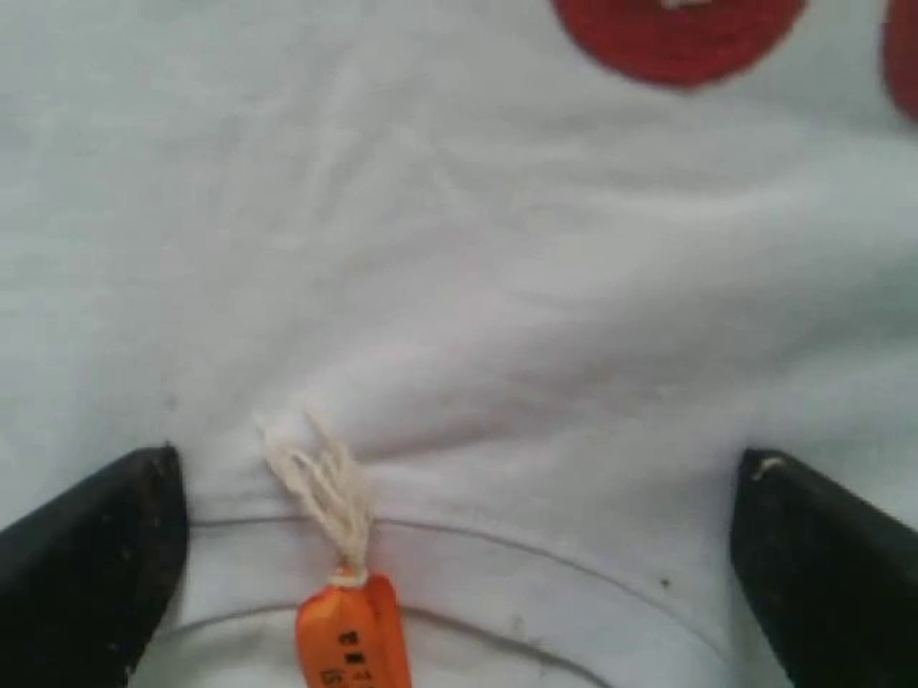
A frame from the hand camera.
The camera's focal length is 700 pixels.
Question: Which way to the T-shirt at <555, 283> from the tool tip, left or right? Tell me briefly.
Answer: Relative to my fingers, the T-shirt at <555, 283> is on my right.

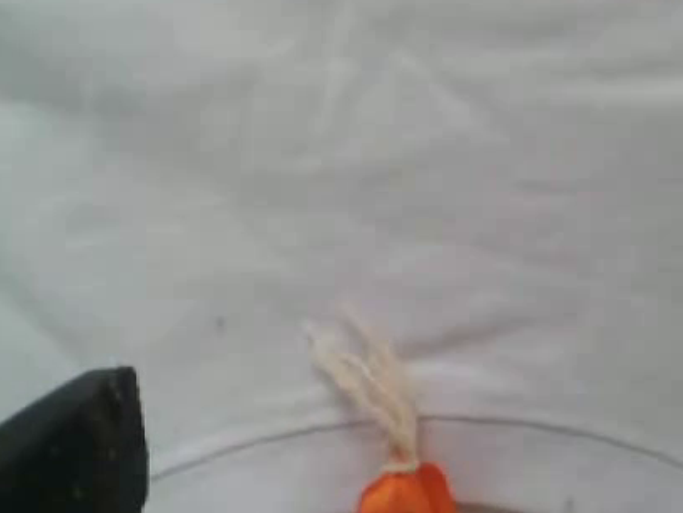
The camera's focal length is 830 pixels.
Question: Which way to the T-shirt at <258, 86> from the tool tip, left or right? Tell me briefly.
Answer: Relative to my fingers, the T-shirt at <258, 86> is on my left.

